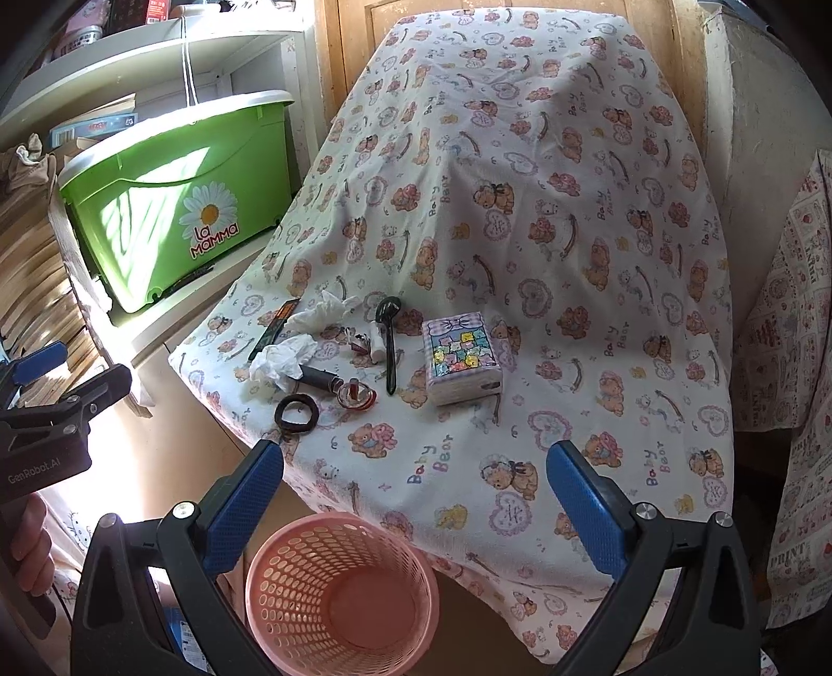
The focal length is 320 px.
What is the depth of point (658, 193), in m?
0.246
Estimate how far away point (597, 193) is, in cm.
24.3
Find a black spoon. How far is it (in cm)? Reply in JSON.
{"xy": [388, 308], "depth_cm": 31.2}
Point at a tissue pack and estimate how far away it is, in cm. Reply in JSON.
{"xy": [463, 369], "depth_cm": 22.1}
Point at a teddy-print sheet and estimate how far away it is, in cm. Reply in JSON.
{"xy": [509, 165], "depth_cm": 24.6}
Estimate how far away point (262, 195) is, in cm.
49.8
